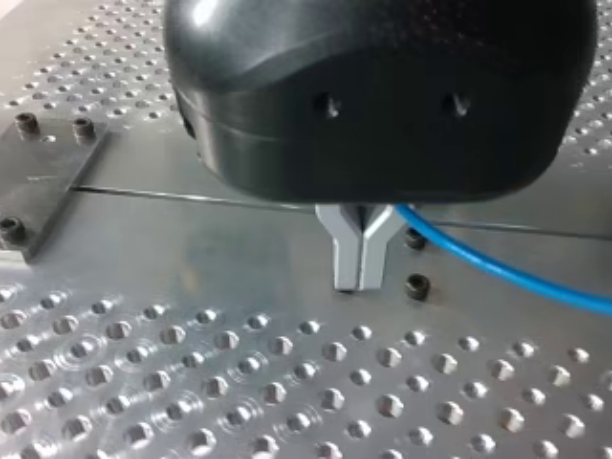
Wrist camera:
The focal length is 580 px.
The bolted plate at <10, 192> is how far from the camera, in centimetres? about 26.9 cm
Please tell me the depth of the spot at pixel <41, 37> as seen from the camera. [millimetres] about 398 mm
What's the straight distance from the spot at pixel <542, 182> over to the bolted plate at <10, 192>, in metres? about 0.255 m
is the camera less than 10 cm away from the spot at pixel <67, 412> no
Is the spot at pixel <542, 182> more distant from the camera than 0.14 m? yes
